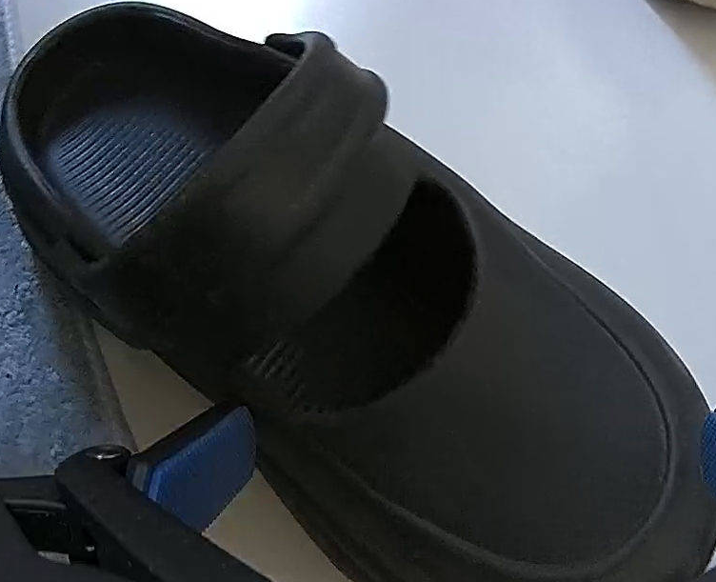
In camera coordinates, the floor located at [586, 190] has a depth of 10 in.
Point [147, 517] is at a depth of 3 in.
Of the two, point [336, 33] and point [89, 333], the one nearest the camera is point [89, 333].
